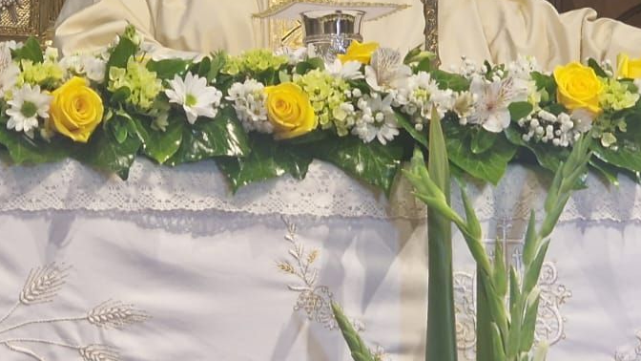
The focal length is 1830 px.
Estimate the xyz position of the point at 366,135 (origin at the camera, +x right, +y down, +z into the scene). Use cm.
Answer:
(6, -6, 246)

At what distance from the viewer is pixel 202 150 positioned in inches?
95.2

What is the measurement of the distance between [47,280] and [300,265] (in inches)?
13.4

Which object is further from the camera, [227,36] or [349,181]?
[227,36]

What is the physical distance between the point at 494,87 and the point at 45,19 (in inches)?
104

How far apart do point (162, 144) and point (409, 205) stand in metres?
0.35

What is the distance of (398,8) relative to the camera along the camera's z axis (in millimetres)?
2853

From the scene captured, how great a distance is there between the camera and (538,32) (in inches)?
158

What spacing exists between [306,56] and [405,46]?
128cm

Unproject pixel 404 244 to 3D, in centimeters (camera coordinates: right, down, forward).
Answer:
(11, 9, 250)

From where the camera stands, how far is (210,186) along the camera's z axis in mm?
2434

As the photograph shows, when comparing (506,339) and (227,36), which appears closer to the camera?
(506,339)

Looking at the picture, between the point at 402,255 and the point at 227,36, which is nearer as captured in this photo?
the point at 402,255

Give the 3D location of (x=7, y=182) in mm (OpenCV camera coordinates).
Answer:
(-407, 3, 2365)

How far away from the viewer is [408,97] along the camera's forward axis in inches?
97.1

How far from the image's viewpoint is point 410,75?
248 centimetres

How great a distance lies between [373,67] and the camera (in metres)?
2.49

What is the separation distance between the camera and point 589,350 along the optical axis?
8.29 feet

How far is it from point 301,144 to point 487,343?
37cm

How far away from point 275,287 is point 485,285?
291mm

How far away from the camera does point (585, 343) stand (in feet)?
8.30
